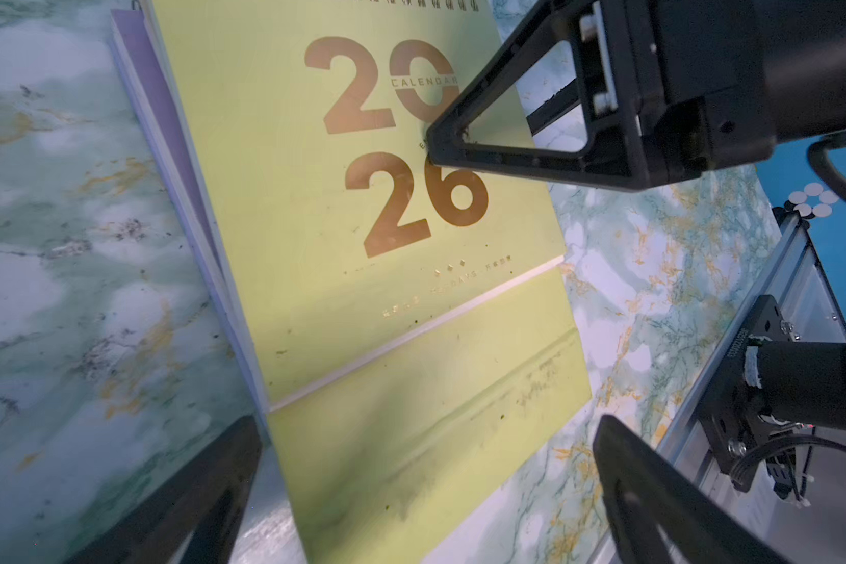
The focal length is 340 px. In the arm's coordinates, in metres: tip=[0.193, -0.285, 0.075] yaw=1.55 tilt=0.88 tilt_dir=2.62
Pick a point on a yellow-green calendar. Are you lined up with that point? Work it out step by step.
Yellow-green calendar: at (388, 261)
Going straight down, the gripper lands at: (376, 414)
Gap right in the image ~ 0.001 m
Gap up in the image ~ 0.051 m
Image right, in the arm's axes = (cos(yaw), sin(yaw)) = (cos(1.55), sin(1.55)) = (0.021, 1.000)
Image up, in the arm's axes = (-sin(yaw), cos(yaw)) = (-1.000, 0.021)
Move = gap right * image right + gap up * image up = 0.001 * (0.021, 1.000) + 0.051 * (-1.000, 0.021) = (-0.051, 0.002) m
New position = tip + move = (0.193, -0.285) + (-0.051, 0.002) = (0.142, -0.283) m
Distance to move = sqrt((-0.051)**2 + 0.002**2) = 0.051 m
Lined up (within 0.02 m)? 0.051 >= 0.02, so no
